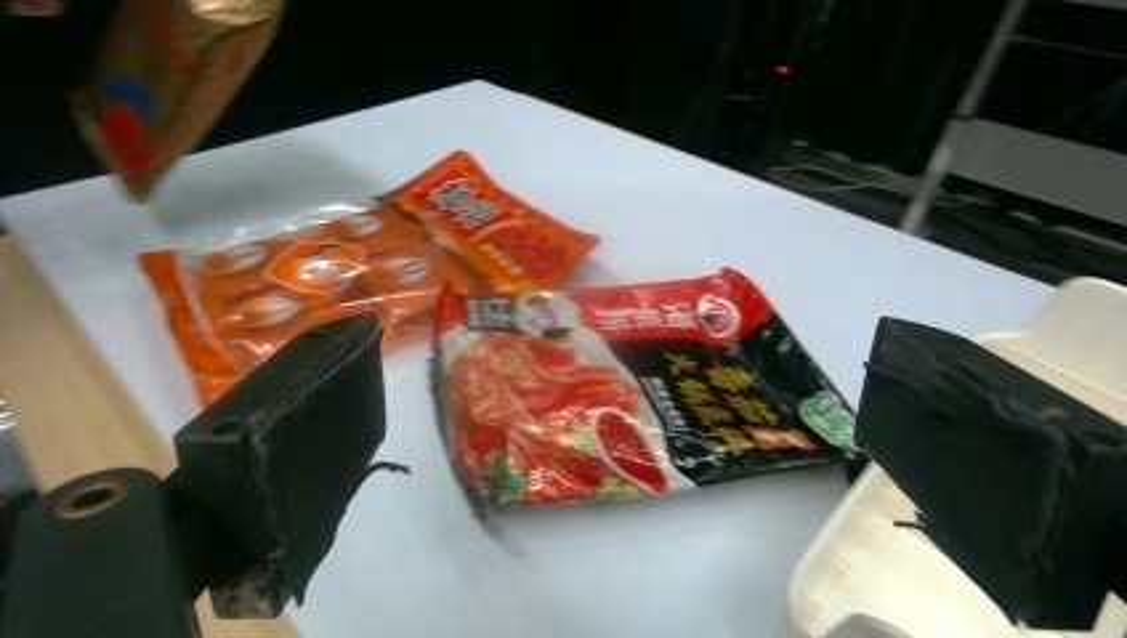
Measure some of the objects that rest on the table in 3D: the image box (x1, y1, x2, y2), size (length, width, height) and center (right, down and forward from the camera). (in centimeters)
- red black food packet: [433, 268, 856, 513]; [19.1, 13.4, 3.4]; [3.4, 3.5, 30.1] cm

